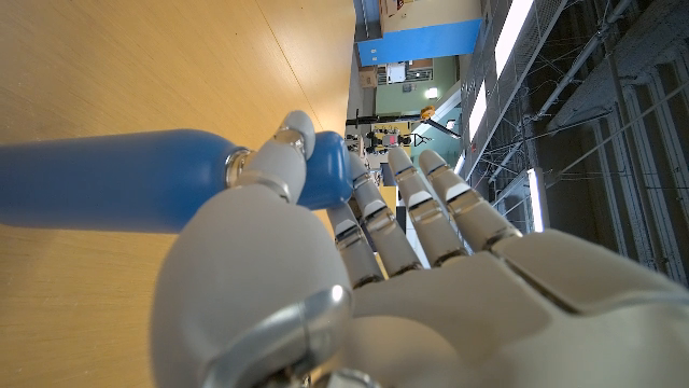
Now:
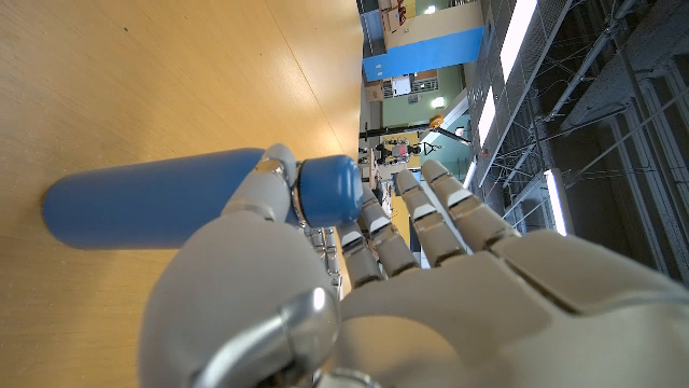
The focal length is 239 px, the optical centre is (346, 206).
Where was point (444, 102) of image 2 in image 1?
[437, 94]
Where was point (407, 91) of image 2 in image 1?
[401, 79]
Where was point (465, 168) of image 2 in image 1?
[454, 162]
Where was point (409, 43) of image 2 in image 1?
[406, 29]
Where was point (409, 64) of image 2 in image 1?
[405, 51]
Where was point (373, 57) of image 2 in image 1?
[368, 41]
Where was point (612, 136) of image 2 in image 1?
[593, 139]
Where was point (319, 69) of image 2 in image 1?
[303, 52]
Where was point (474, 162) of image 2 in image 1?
[462, 156]
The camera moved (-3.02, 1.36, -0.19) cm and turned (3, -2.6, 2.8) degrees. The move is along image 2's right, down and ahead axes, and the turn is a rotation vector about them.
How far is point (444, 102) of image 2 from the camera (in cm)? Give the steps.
Match in image 1: (437, 94)
Lens distortion: small, but non-square pixels can throw off triangulation
Depth ≈ 537.6 cm
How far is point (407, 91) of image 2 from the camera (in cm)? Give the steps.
Match in image 1: (401, 79)
Lens distortion: small, but non-square pixels can throw off triangulation
Depth ≈ 548.8 cm
